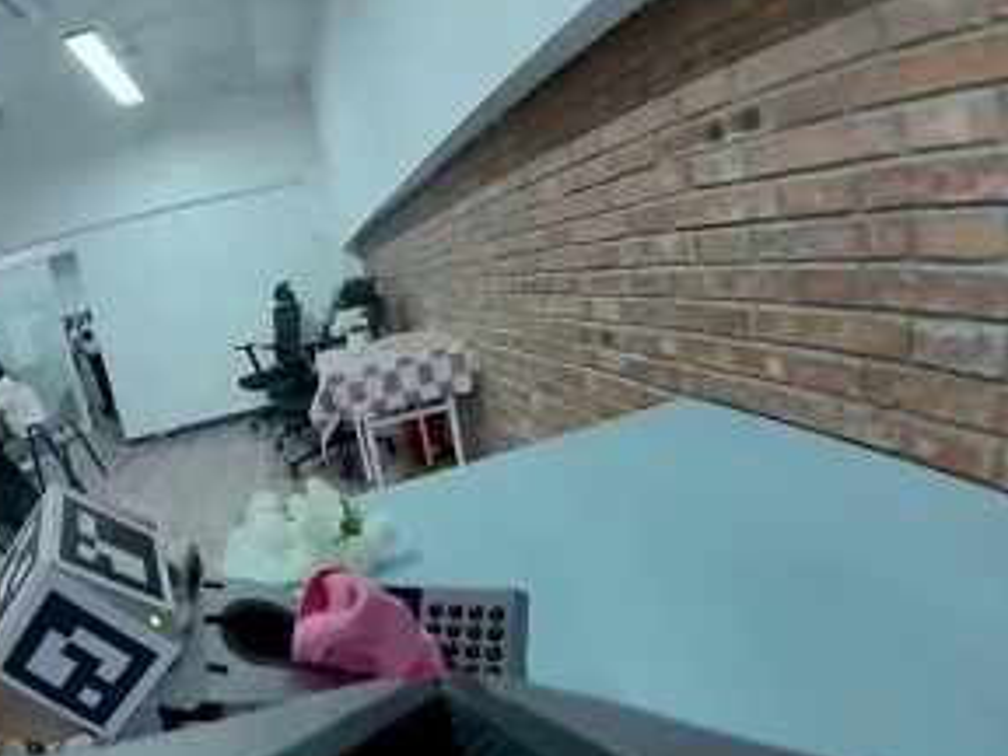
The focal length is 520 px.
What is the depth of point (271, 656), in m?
0.295
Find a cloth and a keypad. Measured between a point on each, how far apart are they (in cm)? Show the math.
Cloth: pixel (365, 624), depth ≈ 25.3 cm
Keypad: pixel (477, 631), depth ≈ 30.8 cm
Difference in the image plane ≈ 6.6 cm
Depth difference = 30.8 − 25.3 = 5.5 cm
Straight-line distance = √(difference in the image plane² + depth difference²) = √(6.6² + 5.5²) = 8.6 cm
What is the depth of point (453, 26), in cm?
113.1
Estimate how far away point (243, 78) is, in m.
4.117
